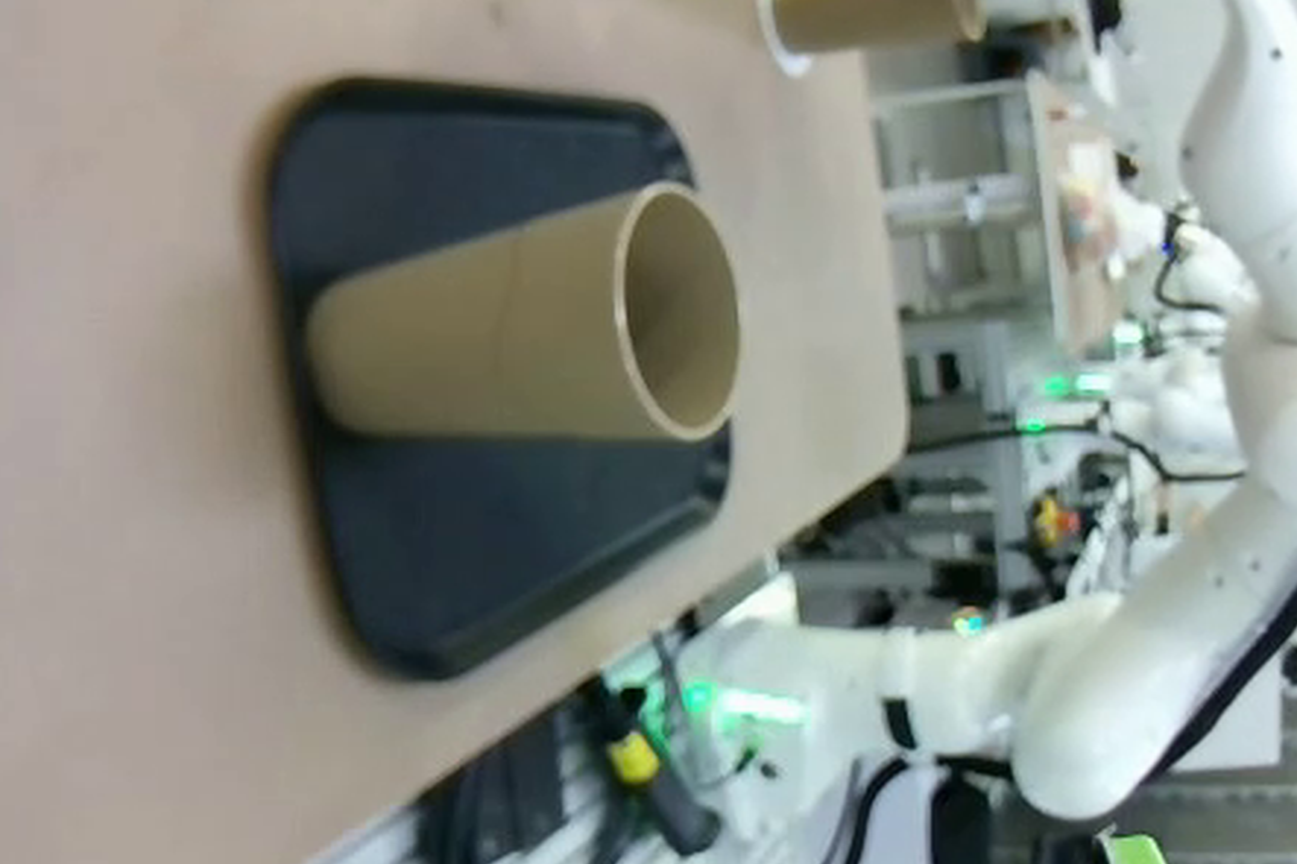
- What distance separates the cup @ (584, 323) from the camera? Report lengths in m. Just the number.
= 0.322
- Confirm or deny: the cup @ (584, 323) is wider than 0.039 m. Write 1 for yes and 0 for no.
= 1
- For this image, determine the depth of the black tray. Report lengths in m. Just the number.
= 0.487
